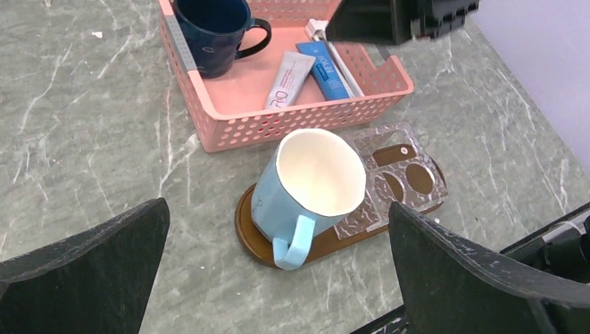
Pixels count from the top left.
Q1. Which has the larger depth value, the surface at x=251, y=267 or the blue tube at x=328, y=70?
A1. The blue tube at x=328, y=70

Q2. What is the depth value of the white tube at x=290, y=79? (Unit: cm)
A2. 52.4 centimetres

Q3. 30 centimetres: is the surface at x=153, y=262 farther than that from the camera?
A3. No

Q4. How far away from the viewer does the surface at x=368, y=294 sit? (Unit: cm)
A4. 44.0 centimetres

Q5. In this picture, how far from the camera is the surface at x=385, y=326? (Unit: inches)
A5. 16.9 inches

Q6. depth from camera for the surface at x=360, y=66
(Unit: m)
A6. 0.584 metres

